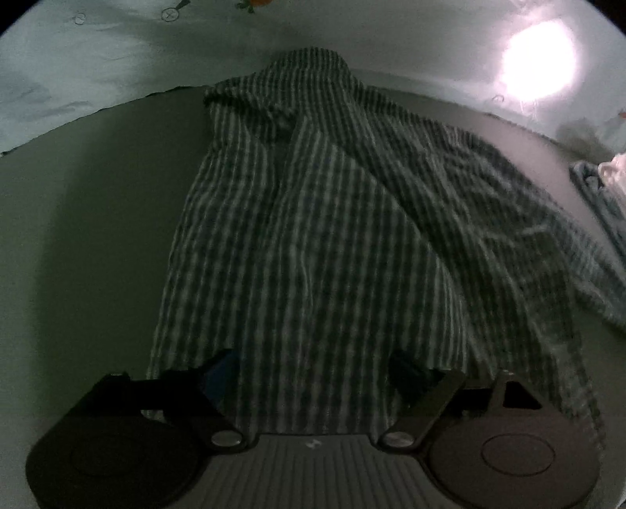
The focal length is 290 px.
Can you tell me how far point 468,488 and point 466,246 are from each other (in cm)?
20.4

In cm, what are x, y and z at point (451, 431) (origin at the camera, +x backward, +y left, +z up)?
(-5.7, -3.3, -4.0)

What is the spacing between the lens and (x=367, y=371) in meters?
0.13

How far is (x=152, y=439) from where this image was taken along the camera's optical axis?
51 millimetres

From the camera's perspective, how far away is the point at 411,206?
236 millimetres

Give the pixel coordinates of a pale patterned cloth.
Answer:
[98,63]

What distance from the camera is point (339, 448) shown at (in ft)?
0.18

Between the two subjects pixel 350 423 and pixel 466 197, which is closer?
pixel 350 423

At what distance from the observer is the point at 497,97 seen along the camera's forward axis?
16.75 inches

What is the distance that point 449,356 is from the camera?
5.24 inches

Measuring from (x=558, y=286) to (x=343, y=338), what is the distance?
0.742ft

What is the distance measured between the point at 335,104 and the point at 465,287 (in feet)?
0.84

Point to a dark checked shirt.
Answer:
[313, 243]

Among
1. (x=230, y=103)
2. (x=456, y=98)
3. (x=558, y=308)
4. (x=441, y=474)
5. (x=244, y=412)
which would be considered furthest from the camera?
(x=456, y=98)

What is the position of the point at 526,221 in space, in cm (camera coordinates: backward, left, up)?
(-25.9, -23.2, 4.9)

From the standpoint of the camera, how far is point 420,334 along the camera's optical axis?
0.453ft

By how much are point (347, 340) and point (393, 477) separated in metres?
0.10

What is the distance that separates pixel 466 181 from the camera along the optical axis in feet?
0.93

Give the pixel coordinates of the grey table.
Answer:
[90,219]

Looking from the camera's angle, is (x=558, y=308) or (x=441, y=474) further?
(x=558, y=308)
